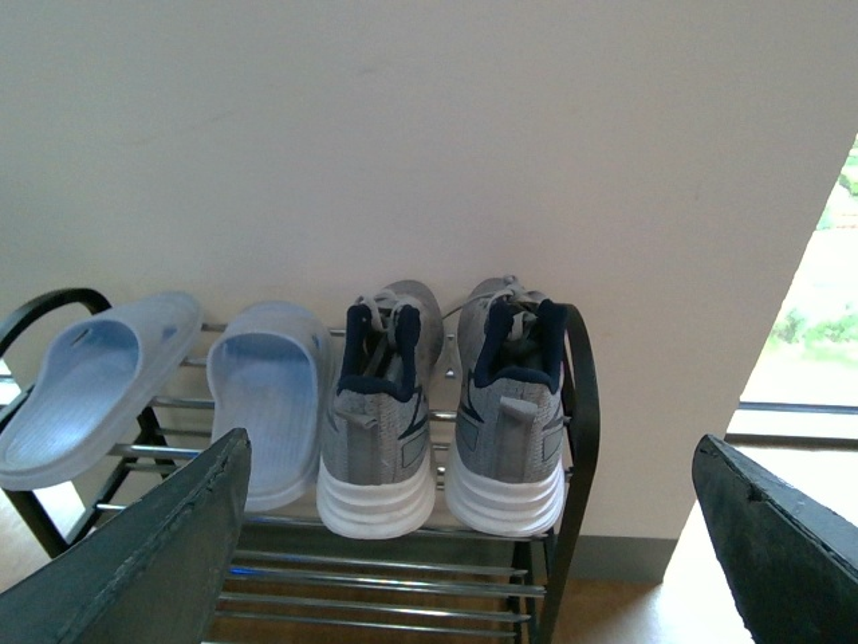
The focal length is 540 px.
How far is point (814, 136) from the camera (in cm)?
46.5
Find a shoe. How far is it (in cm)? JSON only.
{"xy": [377, 472], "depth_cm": 34.3}
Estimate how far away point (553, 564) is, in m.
0.405
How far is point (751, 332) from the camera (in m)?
0.576
